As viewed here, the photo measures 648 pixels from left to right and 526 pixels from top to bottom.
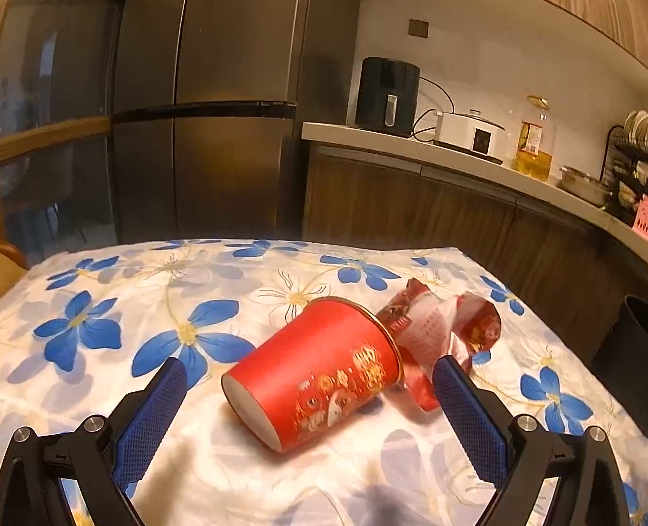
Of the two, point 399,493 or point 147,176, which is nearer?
point 399,493

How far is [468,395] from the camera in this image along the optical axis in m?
0.08

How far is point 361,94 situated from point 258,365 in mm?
1107

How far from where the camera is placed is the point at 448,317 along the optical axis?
16.7cm

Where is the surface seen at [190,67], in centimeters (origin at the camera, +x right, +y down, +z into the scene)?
(-36.3, -55.9, 64.1)

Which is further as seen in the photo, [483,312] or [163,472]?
[483,312]

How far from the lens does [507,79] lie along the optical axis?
94.7cm

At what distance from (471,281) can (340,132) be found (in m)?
0.54

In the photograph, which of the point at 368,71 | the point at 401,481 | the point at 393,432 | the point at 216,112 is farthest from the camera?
the point at 368,71

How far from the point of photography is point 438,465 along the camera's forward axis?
0.14 m

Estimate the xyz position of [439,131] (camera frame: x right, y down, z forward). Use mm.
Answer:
(426, -486, 960)

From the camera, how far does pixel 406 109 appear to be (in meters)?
0.96

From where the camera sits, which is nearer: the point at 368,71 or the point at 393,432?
the point at 393,432

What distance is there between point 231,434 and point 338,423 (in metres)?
0.07

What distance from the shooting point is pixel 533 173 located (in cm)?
90.7

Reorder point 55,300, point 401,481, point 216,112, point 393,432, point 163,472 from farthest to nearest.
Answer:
point 216,112
point 55,300
point 393,432
point 401,481
point 163,472

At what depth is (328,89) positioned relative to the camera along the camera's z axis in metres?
0.91

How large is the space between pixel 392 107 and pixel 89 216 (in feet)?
4.04

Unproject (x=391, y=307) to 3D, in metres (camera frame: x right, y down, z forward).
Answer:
(0.046, 0.030, 0.198)

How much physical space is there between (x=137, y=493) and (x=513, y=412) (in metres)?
0.26

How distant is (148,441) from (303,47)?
835mm

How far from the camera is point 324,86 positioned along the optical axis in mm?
860

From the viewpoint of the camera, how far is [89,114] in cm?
74.9
